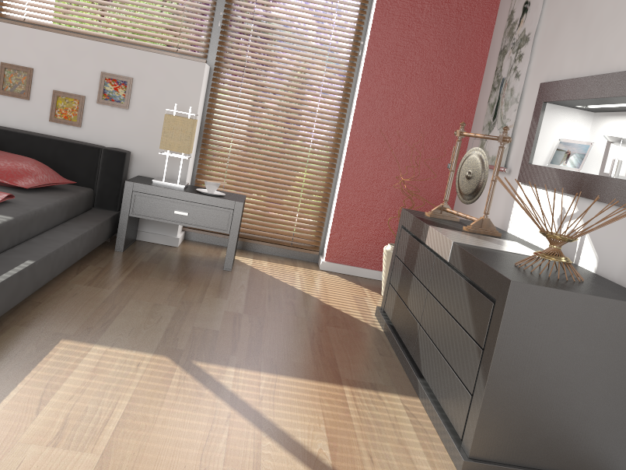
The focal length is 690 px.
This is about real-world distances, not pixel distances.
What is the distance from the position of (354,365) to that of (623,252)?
3.70 ft

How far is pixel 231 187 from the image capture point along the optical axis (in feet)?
15.7

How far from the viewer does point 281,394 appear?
2.42 metres

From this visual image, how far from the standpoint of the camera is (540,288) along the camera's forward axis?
2.01 metres

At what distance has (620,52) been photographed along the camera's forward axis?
2.77m

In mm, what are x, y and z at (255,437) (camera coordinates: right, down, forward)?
(-171, 602, 2052)

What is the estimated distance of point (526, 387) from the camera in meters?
2.05

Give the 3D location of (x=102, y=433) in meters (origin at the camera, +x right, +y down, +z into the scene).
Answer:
(-0.58, 0.55, 1.89)

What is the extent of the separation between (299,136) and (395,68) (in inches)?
31.3

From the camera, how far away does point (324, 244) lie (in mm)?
4890

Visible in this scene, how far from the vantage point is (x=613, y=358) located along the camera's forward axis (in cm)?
206

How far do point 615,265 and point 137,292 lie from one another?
211cm

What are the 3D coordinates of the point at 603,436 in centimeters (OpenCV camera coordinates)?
(88, 61, 209)

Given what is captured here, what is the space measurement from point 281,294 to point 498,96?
1765 mm

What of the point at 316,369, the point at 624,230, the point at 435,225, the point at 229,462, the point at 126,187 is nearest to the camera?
the point at 229,462

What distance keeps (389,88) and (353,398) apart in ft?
8.54

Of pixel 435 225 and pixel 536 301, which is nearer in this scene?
pixel 536 301

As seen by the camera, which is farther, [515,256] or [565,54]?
[565,54]

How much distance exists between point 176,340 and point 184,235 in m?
2.15

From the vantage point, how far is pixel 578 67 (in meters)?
3.14

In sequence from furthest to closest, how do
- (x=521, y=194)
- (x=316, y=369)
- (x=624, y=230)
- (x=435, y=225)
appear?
1. (x=521, y=194)
2. (x=435, y=225)
3. (x=316, y=369)
4. (x=624, y=230)

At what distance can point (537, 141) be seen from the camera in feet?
11.3

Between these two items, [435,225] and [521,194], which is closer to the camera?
[435,225]
